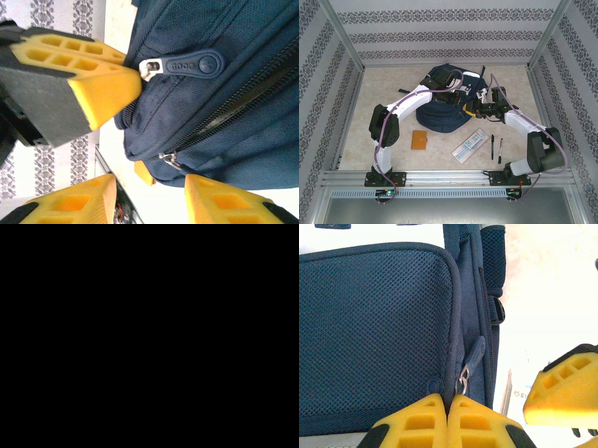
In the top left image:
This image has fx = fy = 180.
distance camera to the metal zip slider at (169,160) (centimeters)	12.7
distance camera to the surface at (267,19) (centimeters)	7.4
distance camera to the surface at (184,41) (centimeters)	8.9
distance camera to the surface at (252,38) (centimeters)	7.8
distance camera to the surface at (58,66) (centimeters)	8.8
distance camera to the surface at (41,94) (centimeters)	8.6
